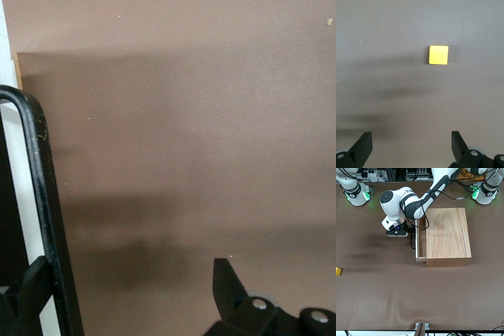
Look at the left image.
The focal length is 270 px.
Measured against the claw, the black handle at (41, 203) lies left.
